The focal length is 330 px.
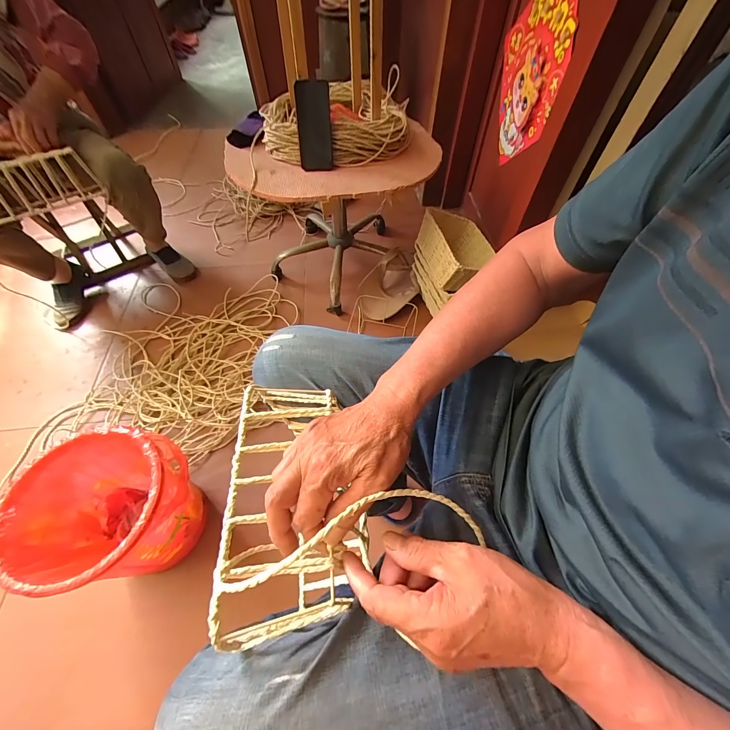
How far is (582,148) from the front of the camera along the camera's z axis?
0.68m

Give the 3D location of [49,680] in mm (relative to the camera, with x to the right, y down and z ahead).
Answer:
(-577, 577, 594)

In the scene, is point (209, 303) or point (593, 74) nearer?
point (593, 74)

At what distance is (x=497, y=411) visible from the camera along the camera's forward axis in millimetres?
372

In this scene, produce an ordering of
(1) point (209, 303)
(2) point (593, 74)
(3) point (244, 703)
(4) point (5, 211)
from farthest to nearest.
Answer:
(1) point (209, 303) → (4) point (5, 211) → (2) point (593, 74) → (3) point (244, 703)

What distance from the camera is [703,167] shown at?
204 mm

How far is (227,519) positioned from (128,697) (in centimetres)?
63.1

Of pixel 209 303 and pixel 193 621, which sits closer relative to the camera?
pixel 193 621

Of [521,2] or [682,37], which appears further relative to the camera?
[521,2]

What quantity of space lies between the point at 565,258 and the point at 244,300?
0.98 meters

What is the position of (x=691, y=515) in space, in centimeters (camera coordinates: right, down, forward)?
(19.7, 9.0, 19.6)

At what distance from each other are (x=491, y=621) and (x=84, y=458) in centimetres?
71.5

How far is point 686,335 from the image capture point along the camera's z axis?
0.21m

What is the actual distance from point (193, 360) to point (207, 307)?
25.1 cm

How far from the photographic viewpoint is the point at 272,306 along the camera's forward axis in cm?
106.2

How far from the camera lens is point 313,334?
42.0 cm

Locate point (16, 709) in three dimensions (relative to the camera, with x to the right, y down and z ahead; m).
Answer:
(-0.610, 0.602, 0.570)

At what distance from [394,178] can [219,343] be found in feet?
2.21

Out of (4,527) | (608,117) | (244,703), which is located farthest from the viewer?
(608,117)

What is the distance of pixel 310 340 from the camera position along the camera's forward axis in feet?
1.35

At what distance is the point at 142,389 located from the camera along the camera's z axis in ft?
2.88

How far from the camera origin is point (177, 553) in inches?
25.38

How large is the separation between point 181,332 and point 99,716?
33.43 inches
